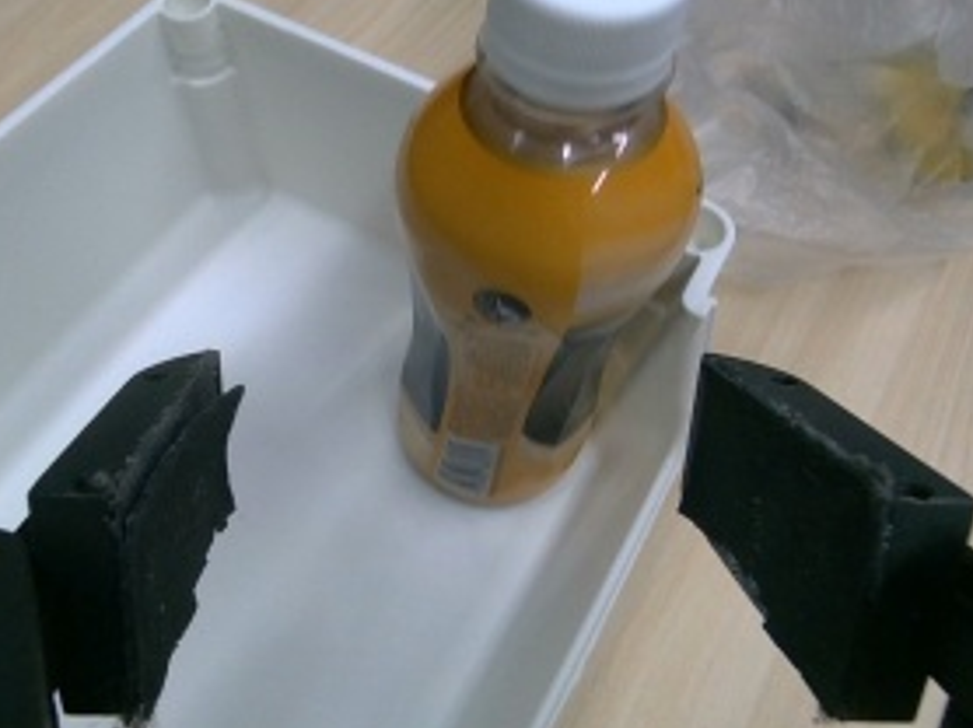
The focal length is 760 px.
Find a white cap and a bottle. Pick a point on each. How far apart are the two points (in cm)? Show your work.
White cap: pixel (586, 15), depth ≈ 10.6 cm
Bottle: pixel (547, 166), depth ≈ 12.7 cm
Gap in the image plane ≈ 1.6 cm
Depth gap = 12.7 − 10.6 = 2.1 cm
Straight-line distance = √(gap in the image plane² + depth gap²) = √(1.6² + 2.1²) = 2.6 cm
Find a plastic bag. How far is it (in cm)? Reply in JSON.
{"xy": [904, 68], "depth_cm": 26.0}
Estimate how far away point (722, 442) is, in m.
0.092
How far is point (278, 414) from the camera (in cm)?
26.0
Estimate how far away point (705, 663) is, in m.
0.218
